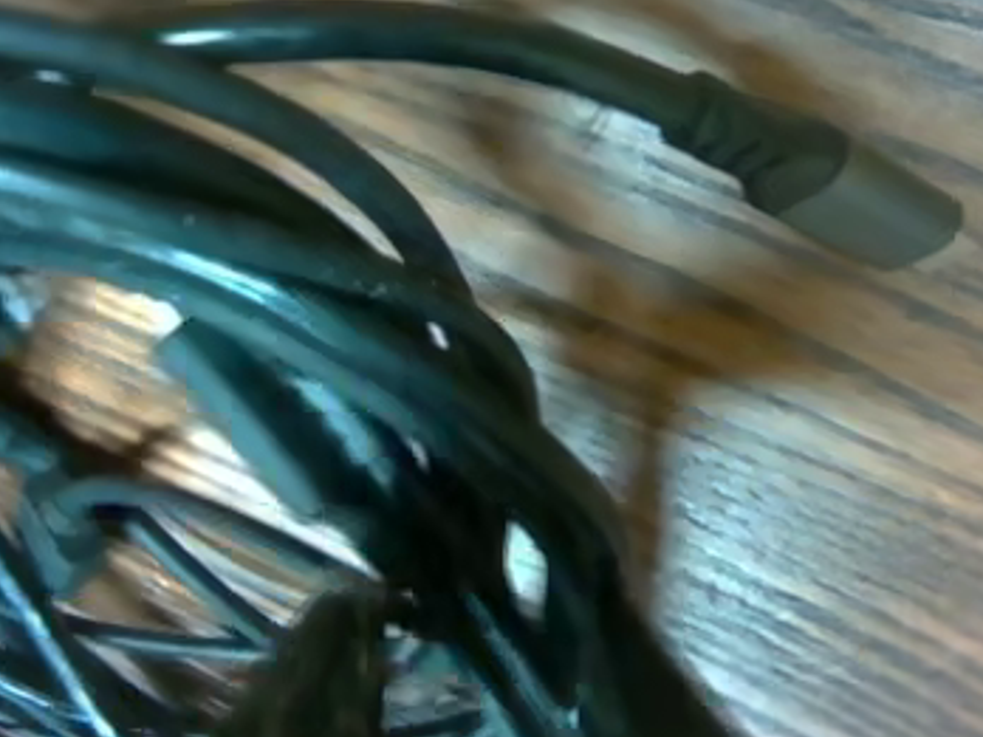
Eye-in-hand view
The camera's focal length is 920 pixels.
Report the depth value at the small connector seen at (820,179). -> Roughly 10 centimeters.
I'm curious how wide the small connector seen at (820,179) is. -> The small connector seen at (820,179): about 1 centimeter.
